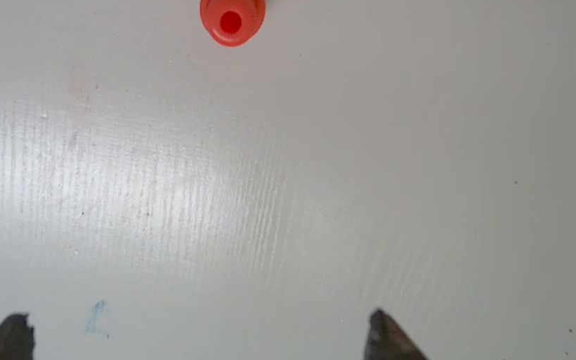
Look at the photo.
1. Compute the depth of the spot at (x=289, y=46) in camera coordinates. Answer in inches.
About 8.0 in.
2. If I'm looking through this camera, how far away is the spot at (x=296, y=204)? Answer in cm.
About 24.0 cm.
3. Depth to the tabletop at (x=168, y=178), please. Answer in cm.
About 22.5 cm.
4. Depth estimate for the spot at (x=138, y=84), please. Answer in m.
About 0.201 m.
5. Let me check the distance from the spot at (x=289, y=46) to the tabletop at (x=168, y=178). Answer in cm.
About 8.2 cm.
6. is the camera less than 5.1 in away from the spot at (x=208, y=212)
No.
